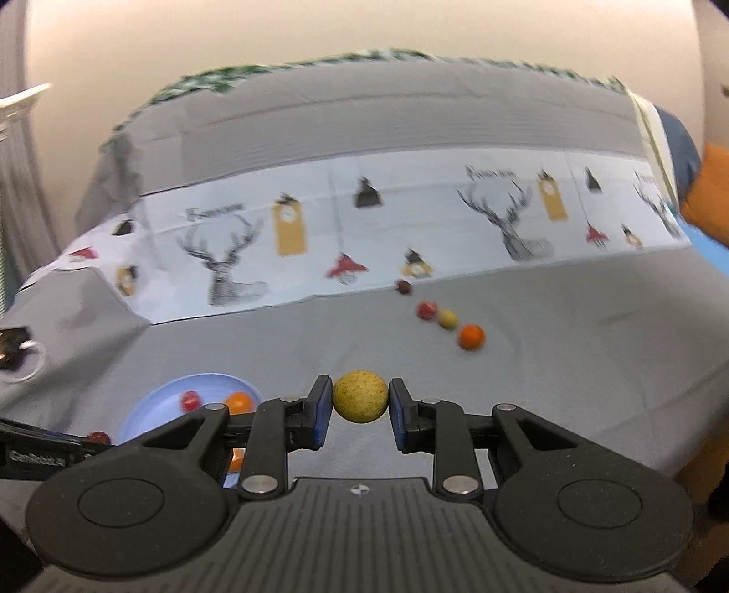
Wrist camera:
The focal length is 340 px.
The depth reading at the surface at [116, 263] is 0.544 meters.
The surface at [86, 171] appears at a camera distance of 0.747 meters.
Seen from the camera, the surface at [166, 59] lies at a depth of 0.644 meters.
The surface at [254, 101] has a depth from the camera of 0.636 meters.
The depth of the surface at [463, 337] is 0.477 meters.
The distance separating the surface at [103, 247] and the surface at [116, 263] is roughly 0.064 meters.
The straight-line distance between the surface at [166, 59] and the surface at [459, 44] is 0.830 meters.
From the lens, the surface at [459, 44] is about 0.737 meters away.
